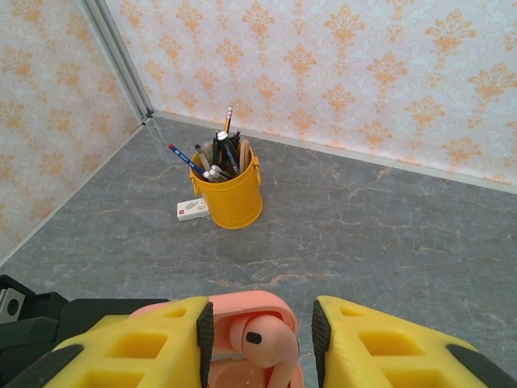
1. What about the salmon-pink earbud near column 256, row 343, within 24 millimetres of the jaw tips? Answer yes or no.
yes
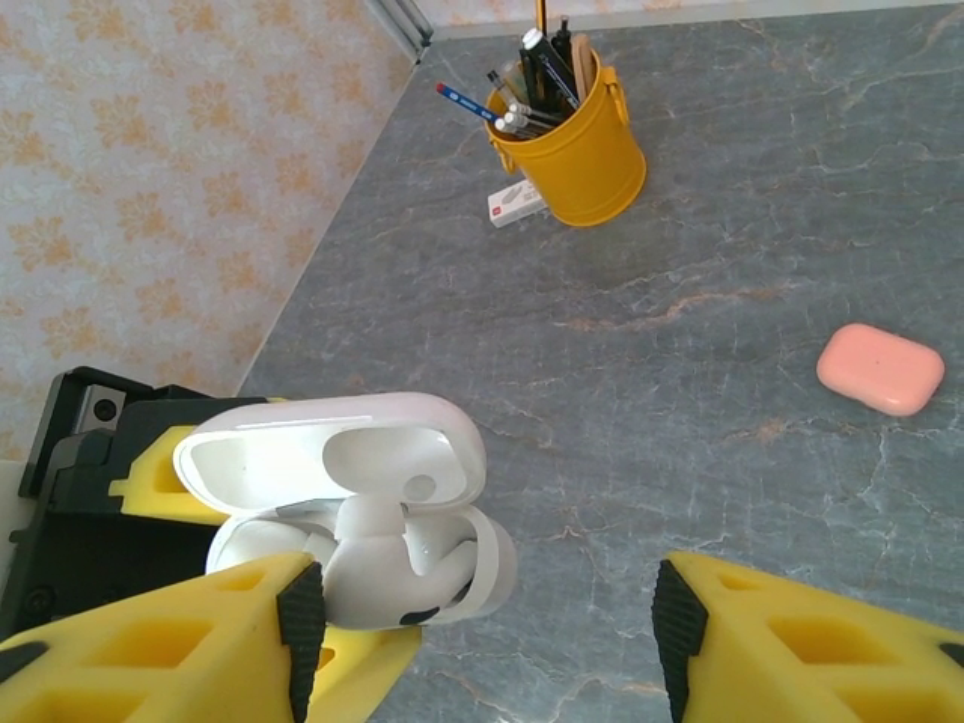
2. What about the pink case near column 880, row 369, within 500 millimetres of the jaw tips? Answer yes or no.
yes
